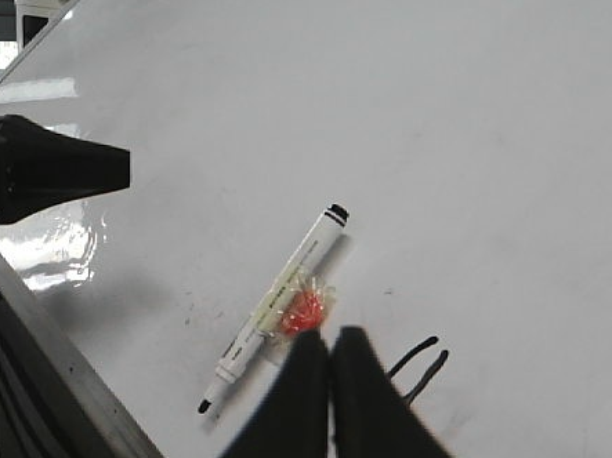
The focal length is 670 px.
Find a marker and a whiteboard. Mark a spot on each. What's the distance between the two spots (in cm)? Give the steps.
Marker: at (326, 231), depth ≈ 40.9 cm
Whiteboard: at (510, 68), depth ≈ 41.9 cm
Gap across the image ≈ 15.1 cm
Depth gap = 41.9 - 40.9 = 1.0 cm
Total distance = √(gap across the image² + depth gap²) = √(15.1² + 1.0²) = 15.1 cm
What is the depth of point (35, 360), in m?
0.543
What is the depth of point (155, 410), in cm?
40.5
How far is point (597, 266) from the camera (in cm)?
31.7
